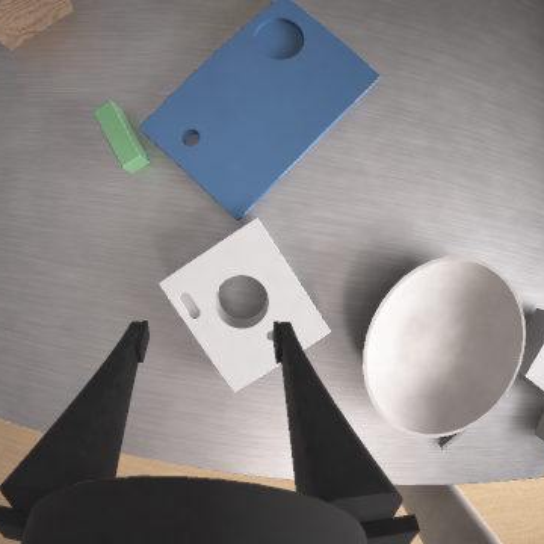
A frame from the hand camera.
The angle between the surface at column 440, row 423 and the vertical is 28 degrees.
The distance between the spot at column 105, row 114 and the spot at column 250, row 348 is 20.1 cm.
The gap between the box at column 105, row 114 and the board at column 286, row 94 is 0.6 cm.
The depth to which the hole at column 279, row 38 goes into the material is 0.7 cm.
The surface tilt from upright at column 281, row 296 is 90 degrees.
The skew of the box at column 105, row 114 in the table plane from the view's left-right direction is 61 degrees.
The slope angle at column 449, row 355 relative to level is 0 degrees.
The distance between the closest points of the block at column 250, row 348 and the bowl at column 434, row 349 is 2.5 cm.
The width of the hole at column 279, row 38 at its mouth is 3.9 cm.
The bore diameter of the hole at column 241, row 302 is 3.7 cm.
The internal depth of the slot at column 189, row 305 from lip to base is 0.4 cm.
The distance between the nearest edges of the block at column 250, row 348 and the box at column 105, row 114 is 8.3 cm.
